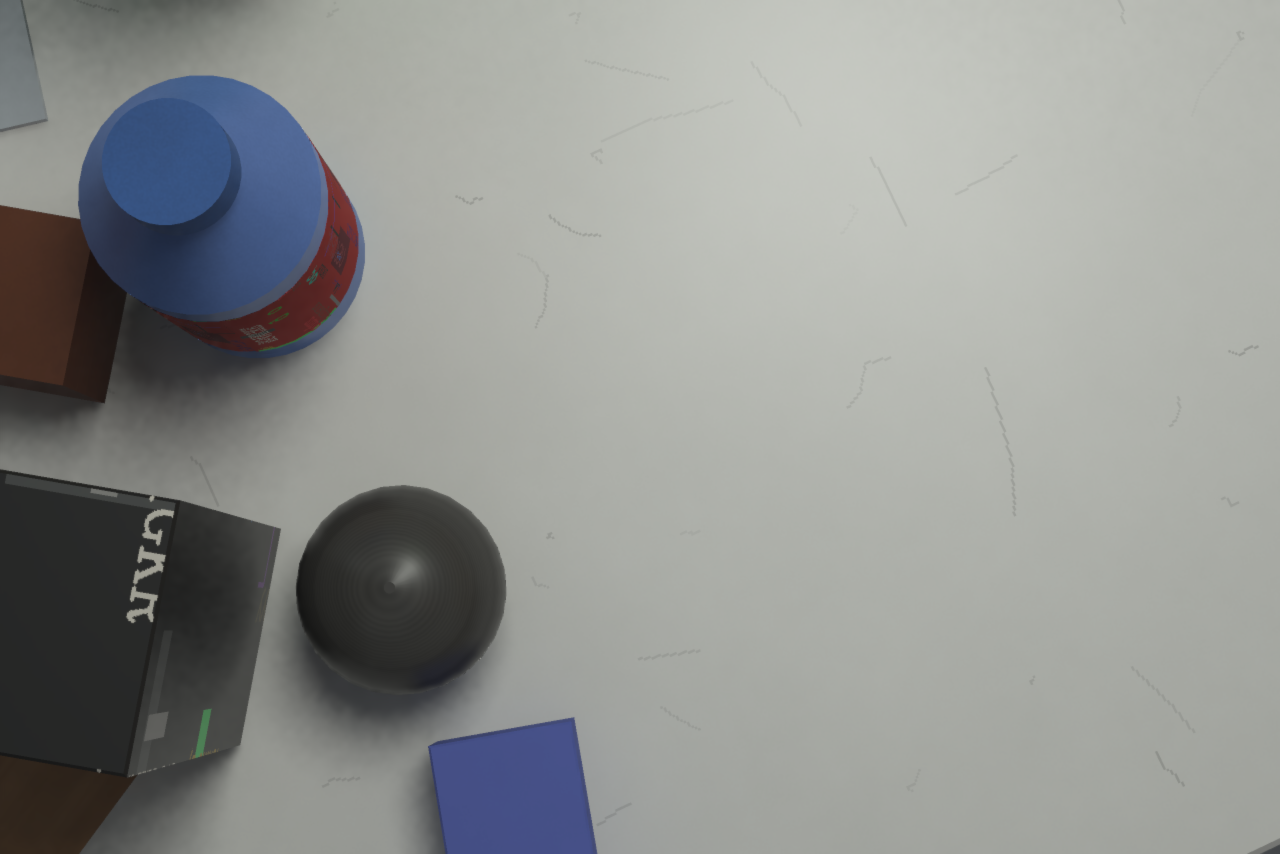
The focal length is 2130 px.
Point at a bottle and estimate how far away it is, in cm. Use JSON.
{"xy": [221, 216], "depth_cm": 50.5}
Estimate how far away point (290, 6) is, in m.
0.62
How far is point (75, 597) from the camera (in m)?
0.47
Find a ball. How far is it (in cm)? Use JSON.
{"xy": [401, 590], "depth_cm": 55.0}
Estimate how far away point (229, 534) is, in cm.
53.5
